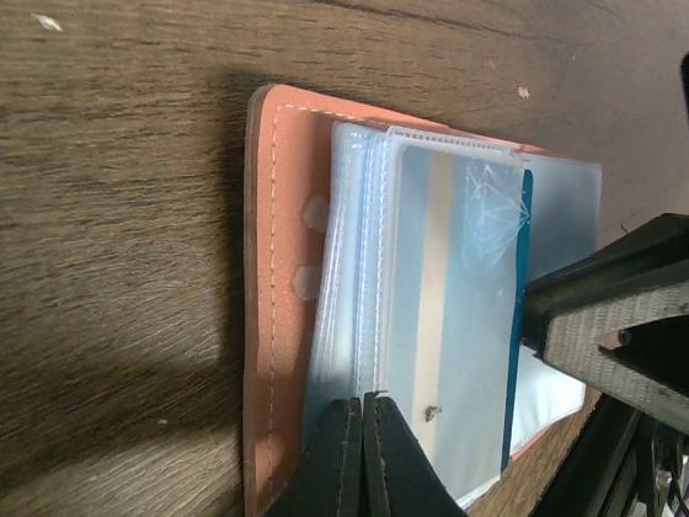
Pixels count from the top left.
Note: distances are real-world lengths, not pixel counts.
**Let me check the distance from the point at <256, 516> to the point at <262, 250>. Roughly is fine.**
~5 centimeters

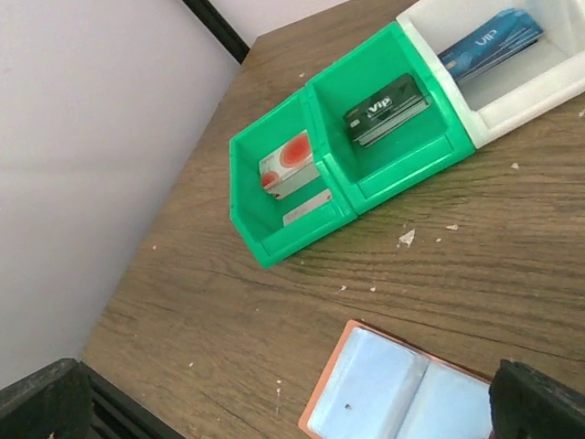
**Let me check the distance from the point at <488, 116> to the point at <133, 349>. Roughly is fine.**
~52 centimeters

